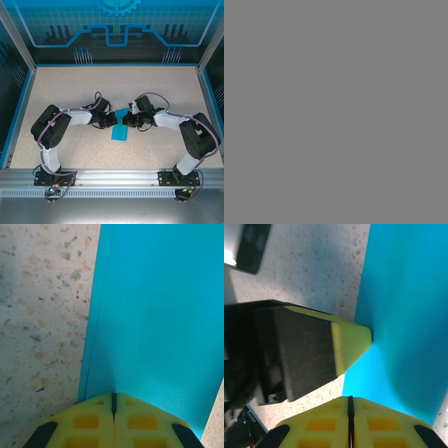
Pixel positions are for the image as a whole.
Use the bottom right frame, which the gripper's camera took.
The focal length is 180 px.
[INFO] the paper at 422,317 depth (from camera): 4.2 inches.
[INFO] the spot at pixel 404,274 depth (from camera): 4.4 inches.
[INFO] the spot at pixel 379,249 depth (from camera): 4.8 inches.
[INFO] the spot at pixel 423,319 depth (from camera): 4.2 inches.
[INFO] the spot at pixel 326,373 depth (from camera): 4.5 inches.
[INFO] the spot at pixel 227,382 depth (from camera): 3.5 inches.
